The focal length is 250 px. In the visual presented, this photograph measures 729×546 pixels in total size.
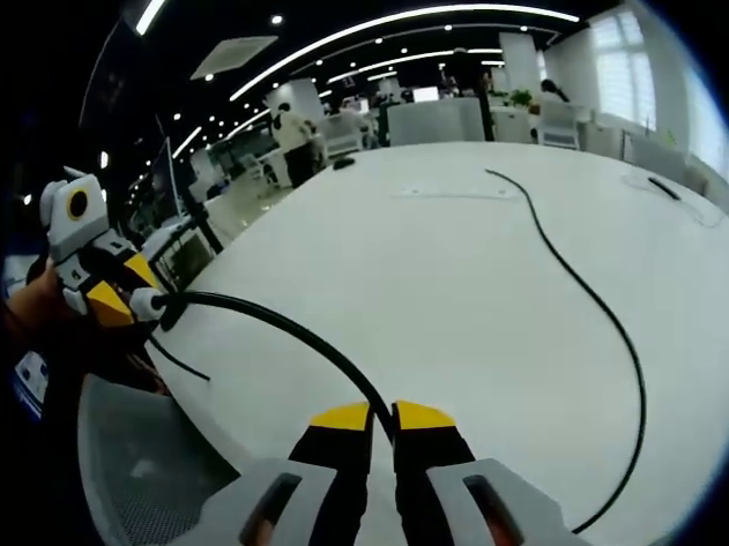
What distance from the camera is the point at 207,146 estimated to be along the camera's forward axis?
4.402m

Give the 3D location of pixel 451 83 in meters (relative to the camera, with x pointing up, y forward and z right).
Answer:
(2.626, 2.448, 1.143)

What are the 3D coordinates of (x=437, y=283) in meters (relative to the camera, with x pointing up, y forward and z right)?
(-0.013, 0.297, 0.091)

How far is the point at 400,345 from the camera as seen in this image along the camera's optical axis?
0.801 ft

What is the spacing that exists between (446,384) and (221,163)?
250.54 inches

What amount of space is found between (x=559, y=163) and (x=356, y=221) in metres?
0.674

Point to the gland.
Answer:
[144, 303]

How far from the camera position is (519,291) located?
24.7cm

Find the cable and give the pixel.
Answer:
(294,331)

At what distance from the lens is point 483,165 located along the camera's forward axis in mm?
597

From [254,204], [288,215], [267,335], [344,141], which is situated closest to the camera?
[267,335]

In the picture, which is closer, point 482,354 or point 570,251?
point 482,354

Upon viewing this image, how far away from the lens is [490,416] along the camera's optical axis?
15.8cm

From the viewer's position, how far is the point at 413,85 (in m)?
2.692

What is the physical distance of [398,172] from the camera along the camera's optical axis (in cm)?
69.6

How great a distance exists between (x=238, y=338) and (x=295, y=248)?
0.732 ft

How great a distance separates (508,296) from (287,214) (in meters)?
0.616

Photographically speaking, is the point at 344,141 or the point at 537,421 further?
the point at 344,141

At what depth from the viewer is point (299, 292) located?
1.199ft
